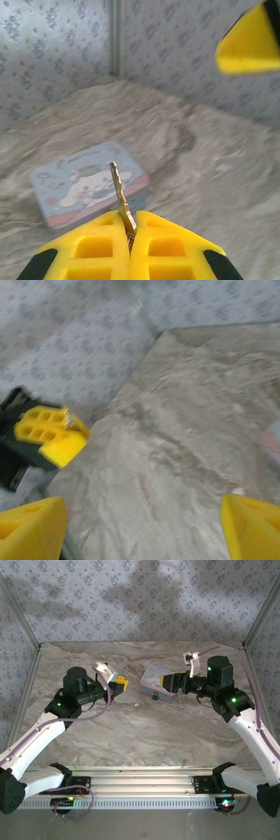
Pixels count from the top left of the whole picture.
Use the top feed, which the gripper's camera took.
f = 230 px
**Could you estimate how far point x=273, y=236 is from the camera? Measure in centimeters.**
40.9 centimeters

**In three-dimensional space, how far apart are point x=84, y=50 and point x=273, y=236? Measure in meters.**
0.690 meters

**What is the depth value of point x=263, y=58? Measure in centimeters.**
19.7 centimeters

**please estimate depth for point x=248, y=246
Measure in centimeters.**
39.1 centimeters

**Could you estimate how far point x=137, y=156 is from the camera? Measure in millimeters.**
535 millimeters

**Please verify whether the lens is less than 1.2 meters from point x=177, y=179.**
Yes

